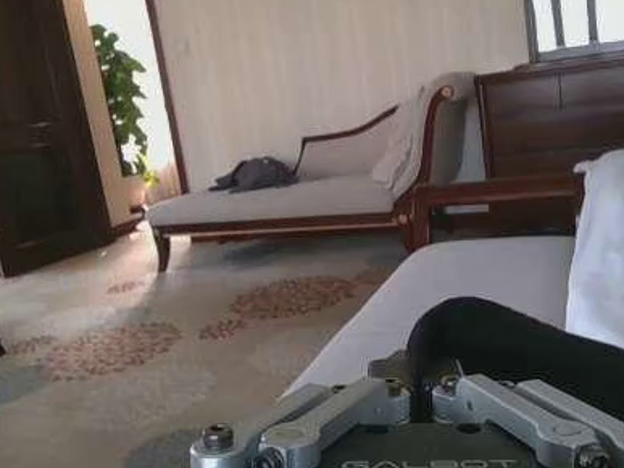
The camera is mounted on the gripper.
> Work out how far the spot at (179,155) is from the camera's viewpoint. Give it in m.
About 4.40 m
> What is the true 3D distance from the spot at (260,57) to the spot at (179,155) in m?
About 0.91 m
> Who's closer to the camera, the spot at (302,267) or the spot at (87,197)?
The spot at (302,267)
> Give me the depth of the spot at (373,155). Give it in m.
About 3.71 m
> Estimate depth: the spot at (363,267). Give it in m.
About 3.20 m
> what depth is the spot at (202,86) at
Give it in m.
About 4.20 m
> Find the distance between the spot at (260,57) and the camera. Give it in m.
About 3.98 m
